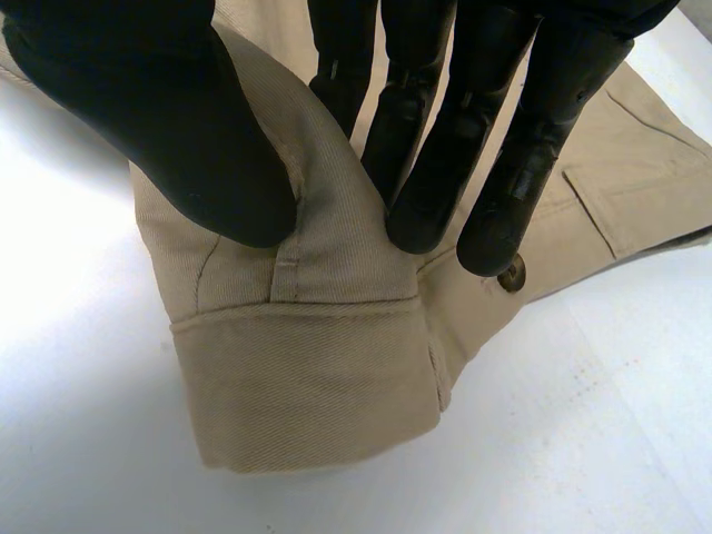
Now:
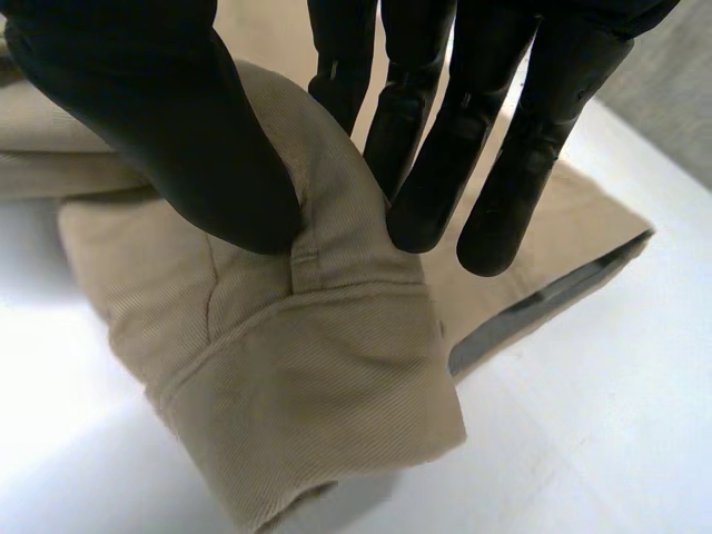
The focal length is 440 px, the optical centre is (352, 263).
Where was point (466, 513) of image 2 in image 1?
[508, 398]
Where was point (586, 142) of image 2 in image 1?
[686, 82]
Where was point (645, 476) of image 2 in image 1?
[685, 406]
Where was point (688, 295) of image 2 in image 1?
out of view
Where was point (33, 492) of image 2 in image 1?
[132, 300]
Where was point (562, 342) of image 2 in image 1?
[624, 271]
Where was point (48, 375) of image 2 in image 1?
hidden
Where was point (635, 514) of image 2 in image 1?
[668, 435]
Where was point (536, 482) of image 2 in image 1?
[578, 387]
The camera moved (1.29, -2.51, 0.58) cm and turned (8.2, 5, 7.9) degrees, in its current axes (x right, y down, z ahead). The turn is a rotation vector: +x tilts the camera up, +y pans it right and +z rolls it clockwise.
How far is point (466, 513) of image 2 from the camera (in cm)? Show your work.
Match in image 1: (508, 398)
Lens distortion: small
Corrected for the turn = (508, 398) rotated by (-8.2, -5, -7.9) degrees = (495, 444)
Disparity in y = 444 − 513 = -69 px
Pixels from centre = 444 − 263 = 181 px
Depth = (focal length × move down − pixels from centre × move ahead) / disparity = (440 × (-2.51) − 181 × 0.58) / (-69) = (-1104.4 − 104.98) / (-69) = -1209.38 / (-69) = 17.5 cm
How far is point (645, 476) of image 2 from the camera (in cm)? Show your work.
Match in image 1: (685, 406)
Lens distortion: small
Corrected for the turn = (685, 406) rotated by (-8.2, -5, -7.9) degrees = (663, 422)
Disparity in y = 422 − 476 = -54 px
Pixels from centre = 422 − 263 = 159 px
Depth = (focal length × move down − pixels from centre × move ahead) / disparity = (440 × (-2.51) − 159 × 0.58) / (-54) = (-1104.4 − 92.22) / (-54) = -1196.62 / (-54) = 22.2 cm
